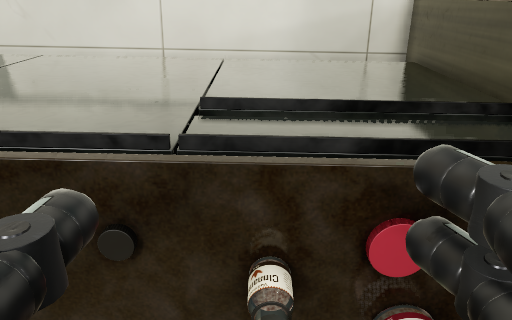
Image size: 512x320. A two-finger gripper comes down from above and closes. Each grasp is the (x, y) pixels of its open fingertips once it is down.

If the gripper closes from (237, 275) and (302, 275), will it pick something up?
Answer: Yes

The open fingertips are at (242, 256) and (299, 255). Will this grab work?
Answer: No

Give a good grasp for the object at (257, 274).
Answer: [[242, 273], [298, 274]]

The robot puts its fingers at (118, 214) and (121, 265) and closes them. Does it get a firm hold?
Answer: Yes

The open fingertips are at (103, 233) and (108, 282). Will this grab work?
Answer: No

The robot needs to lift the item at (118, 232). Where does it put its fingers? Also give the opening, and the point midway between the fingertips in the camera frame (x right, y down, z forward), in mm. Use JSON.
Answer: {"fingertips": [[92, 227], [144, 252]], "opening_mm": 61, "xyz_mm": [-147, 86, 461]}

